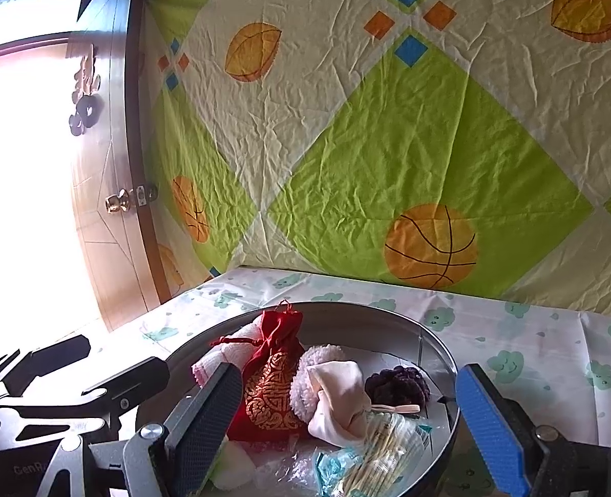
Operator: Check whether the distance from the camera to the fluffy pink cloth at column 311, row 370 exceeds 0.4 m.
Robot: No.
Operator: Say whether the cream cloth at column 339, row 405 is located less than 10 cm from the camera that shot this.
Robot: No.
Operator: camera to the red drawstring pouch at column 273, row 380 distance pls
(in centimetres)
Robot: 23.2 cm.
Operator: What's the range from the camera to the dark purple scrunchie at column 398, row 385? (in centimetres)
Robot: 24.2 cm.
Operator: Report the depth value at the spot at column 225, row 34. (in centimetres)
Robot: 52.4 cm.
